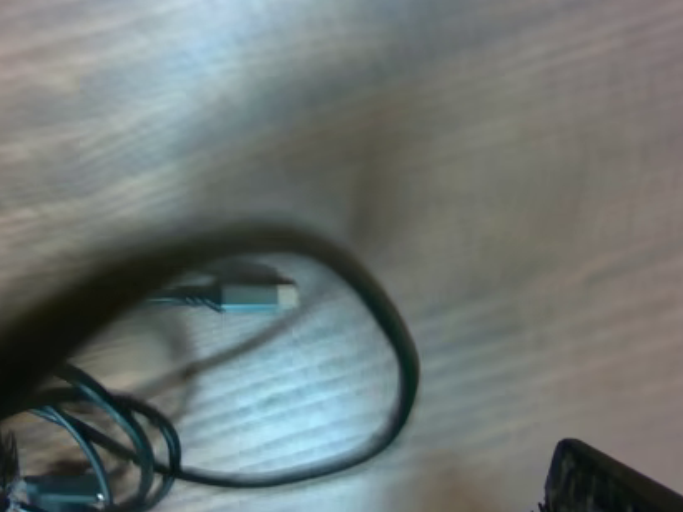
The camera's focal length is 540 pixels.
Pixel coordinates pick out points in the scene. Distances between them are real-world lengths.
1. Checking: how far is the spot at pixel (506,408) from the spot at pixel (502,273)? No need to be exact. Don't use digits.
Six centimetres.
2. At what distance from the camera does the spot at pixel (421,251) appear? No need to be exact. Don't use digits.
Twenty centimetres.
3. How far away does the spot at pixel (502,273) sit from the point where this was shot? No need to be exact. Don't use digits.
Twenty centimetres.
4. whats closer to the camera the spot at pixel (409,374) or the spot at pixel (582,511)
The spot at pixel (582,511).
5. What's the camera depth reading for the spot at pixel (383,246)? No need to be exact. Don't use digits.
Nineteen centimetres.
6. Which lies at the greater depth: the spot at pixel (78,115) or the spot at pixel (506,408)?
The spot at pixel (506,408).
